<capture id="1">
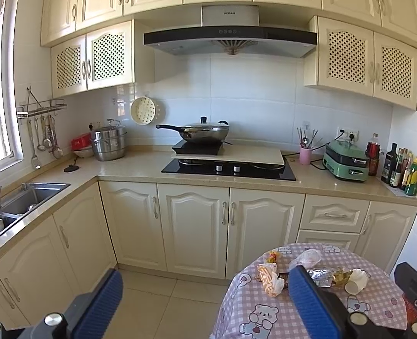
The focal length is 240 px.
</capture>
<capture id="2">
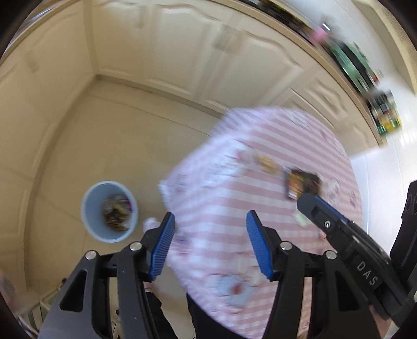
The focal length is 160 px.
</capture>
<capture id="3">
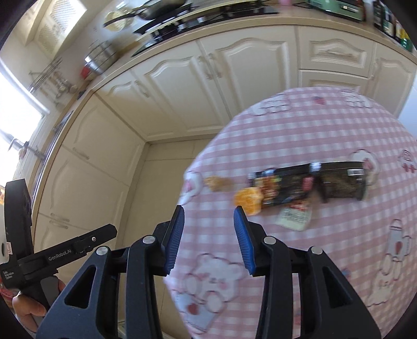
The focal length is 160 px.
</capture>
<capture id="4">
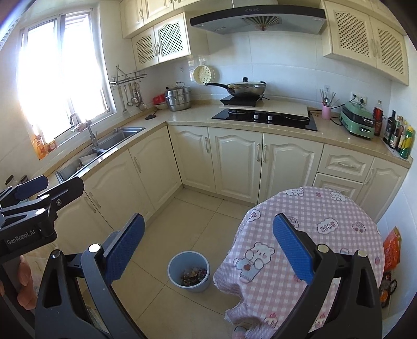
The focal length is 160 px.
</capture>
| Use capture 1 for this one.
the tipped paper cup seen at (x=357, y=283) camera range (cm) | 54.7 |
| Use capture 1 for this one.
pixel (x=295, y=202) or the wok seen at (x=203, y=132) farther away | wok seen at (x=203, y=132) |
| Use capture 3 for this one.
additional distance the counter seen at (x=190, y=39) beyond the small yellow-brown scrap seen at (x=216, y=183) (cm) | 27.3 |
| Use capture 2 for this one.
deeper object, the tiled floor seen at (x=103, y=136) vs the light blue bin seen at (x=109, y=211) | tiled floor |
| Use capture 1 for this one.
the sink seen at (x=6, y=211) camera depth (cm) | 98.2 |
